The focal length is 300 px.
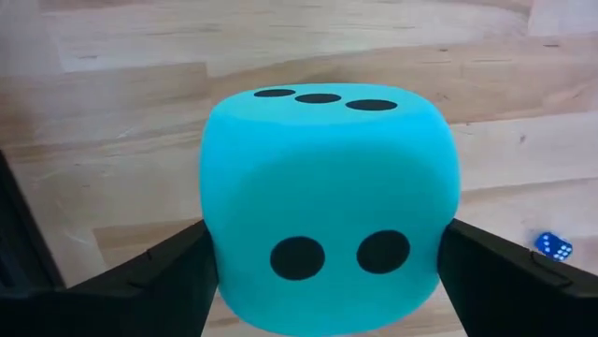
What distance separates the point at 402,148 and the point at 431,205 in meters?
0.02

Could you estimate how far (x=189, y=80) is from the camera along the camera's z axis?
0.15 metres

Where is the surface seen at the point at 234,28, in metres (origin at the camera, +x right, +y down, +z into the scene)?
(-0.032, -0.067, 0.142)

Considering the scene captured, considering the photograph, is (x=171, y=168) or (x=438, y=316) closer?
(x=171, y=168)

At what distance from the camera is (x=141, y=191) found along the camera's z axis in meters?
0.17

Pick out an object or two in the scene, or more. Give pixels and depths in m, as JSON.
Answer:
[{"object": "teal die", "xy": [326, 206], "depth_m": 0.080}]

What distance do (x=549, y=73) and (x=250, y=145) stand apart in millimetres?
178

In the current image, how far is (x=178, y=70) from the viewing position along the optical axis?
0.15 m

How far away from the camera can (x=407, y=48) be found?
152mm

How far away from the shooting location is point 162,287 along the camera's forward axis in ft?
0.21

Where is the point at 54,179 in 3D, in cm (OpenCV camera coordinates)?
(-13.4, 0.4, 16.2)

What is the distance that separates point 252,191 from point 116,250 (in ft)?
0.50

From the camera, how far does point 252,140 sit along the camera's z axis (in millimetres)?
77

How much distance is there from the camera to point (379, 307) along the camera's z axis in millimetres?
94

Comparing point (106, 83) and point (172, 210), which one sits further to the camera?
point (172, 210)

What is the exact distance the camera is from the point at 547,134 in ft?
0.58

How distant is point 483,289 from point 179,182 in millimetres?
149
